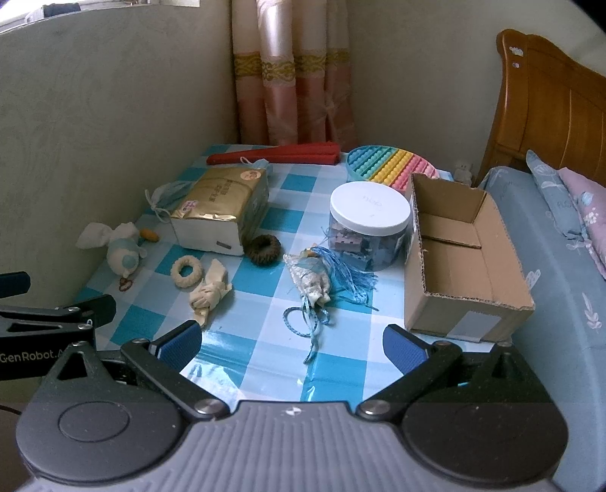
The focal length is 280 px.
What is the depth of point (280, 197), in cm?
44.3
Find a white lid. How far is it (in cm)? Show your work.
Position in the image: (371, 209)
Edges: (330, 201), (410, 216)
Span in pixels = sqrt((410 - 330)^2 + (216 - 201)^2) = 81 px
Actual span ≈ 9.2 cm
Distance = focal length * actual span / span in pixels = 280 * 9.2 / 81 = 31.8 cm
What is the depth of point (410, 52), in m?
0.817
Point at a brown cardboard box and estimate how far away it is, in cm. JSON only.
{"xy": [466, 289], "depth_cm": 30.1}
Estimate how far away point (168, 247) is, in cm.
36.2
